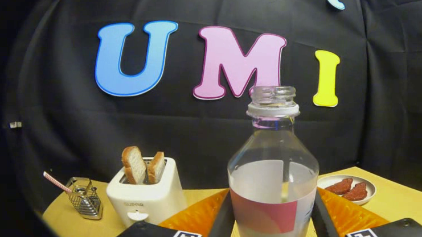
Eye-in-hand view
Looking at this photo, what's the depth of pixel [354, 47]? I need it in inches. Use a full sentence.
Pixel [354, 47] appears at a camera distance of 29.7 inches.
i need the depth for pixel [391, 231]
I need it in inches. Use a full sentence.
The depth at pixel [391, 231] is 1.5 inches.
Tell me the distance between the camera and pixel [398, 8]. I need it in inches. Use a full sentence.
In this image, the depth of pixel [398, 8] is roughly 19.5 inches.
How far into the scene is the bottle located at [273, 197], counting from the camera? I need it in inches. Use a full sentence.
The bottle located at [273, 197] sits 3.7 inches from the camera.
Which sits in front relative to the camera, pixel [146, 130] or pixel [277, 91]? Use a full sentence.
Between pixel [277, 91] and pixel [146, 130], the nearer to the camera turns out to be pixel [277, 91].
What is the depth value of pixel [284, 3]? I need it in inches. Use a full sentence.
Along the camera's viewing axis, pixel [284, 3] is 26.0 inches out.
